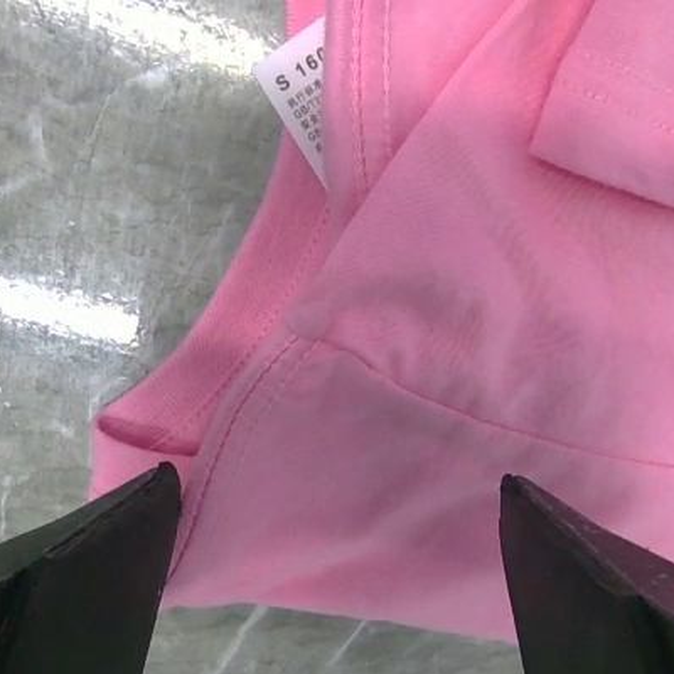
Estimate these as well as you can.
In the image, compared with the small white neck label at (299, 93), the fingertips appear lower.
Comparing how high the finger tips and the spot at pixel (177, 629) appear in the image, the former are higher.
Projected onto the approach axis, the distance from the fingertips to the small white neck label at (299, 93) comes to 6.1 centimeters.
